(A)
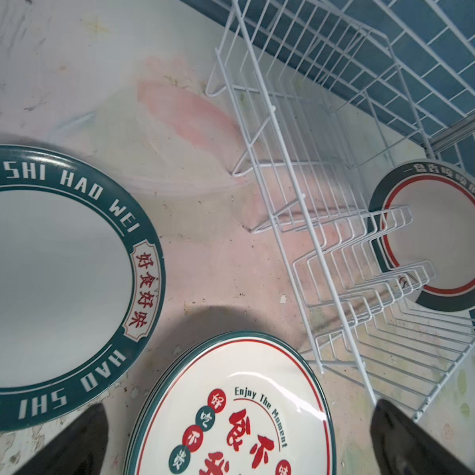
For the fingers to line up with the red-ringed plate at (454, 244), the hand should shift 28.7 centimeters right.
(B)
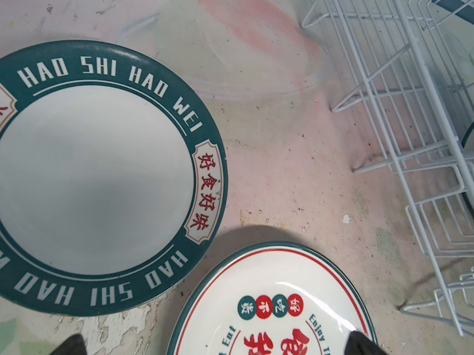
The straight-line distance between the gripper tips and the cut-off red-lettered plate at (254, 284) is 15.0 centimeters.
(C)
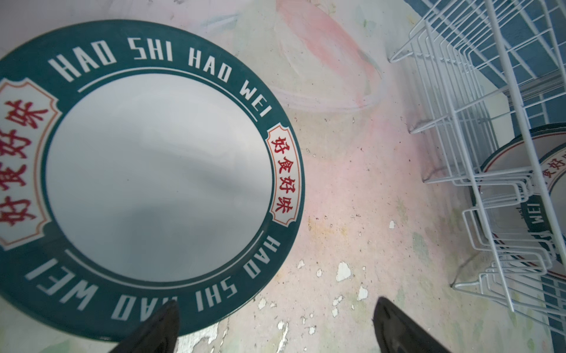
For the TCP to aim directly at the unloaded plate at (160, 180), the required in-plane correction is 7.6 centimeters left and 3.5 centimeters up.
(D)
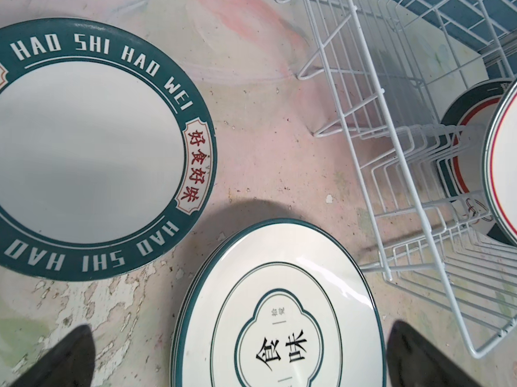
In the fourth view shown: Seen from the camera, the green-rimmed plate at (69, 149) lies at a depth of 21.7 centimeters.
